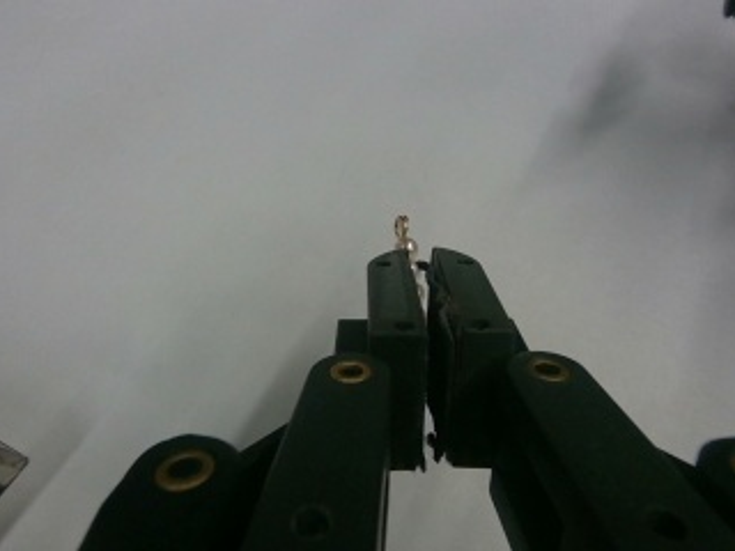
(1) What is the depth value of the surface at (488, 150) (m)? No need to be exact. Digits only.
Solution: 0.21
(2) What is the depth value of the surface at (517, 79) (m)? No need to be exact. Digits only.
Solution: 0.23
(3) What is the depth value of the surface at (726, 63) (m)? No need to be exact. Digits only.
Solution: 0.25
